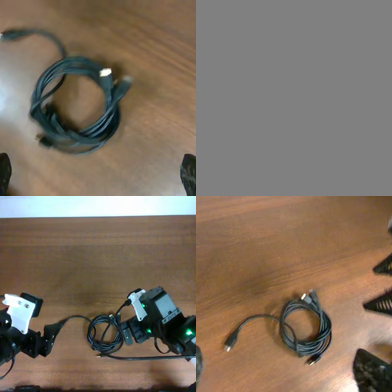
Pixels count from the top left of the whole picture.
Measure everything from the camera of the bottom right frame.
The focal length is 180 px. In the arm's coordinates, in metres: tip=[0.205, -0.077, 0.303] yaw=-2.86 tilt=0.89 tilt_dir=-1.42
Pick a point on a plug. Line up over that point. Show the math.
Plug: at (229, 343)
Spot straight below the gripper: (256, 369)
Gap right in the picture ≈ -0.064 m
Gap up in the picture ≈ 0.053 m
Picture right, in the arm's axes = (cos(yaw), sin(yaw)) = (cos(-2.86), sin(-2.86)) = (-0.961, -0.278)
Picture up, in the arm's axes = (-sin(yaw), cos(yaw)) = (0.278, -0.961)
Move = gap right × picture right + gap up × picture up = -0.064 × (-0.961, -0.278) + 0.053 × (0.278, -0.961) = (0.076, -0.033) m
Goal = tip + move = (0.205, -0.077) + (0.076, -0.033) = (0.281, -0.110) m
Distance to move = √(0.076² + (-0.033)²) = 0.083 m
Lined up to begin with (within 0.02 m)? 0.083 ≥ 0.02, so no
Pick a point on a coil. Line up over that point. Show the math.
Coil: at (327, 329)
Spot straight below the gripper: (256, 369)
Gap right in the picture ≈ 0.165 m
Gap up in the picture ≈ 0.091 m
Picture right, in the arm's axes = (cos(yaw), sin(yaw)) = (cos(-2.86), sin(-2.86)) = (-0.961, -0.278)
Picture up, in the arm's axes = (-sin(yaw), cos(yaw)) = (0.278, -0.961)
Move = gap right × picture right + gap up × picture up = 0.165 × (-0.961, -0.278) + 0.091 × (0.278, -0.961) = (-0.133, -0.133) m
Goal = tip + move = (0.205, -0.077) + (-0.133, -0.133) = (0.072, -0.210) m
Distance to move = √((-0.133)² + (-0.133)²) = 0.188 m
Lined up to begin with (within 0.02 m)? 0.188 ≥ 0.02, so no
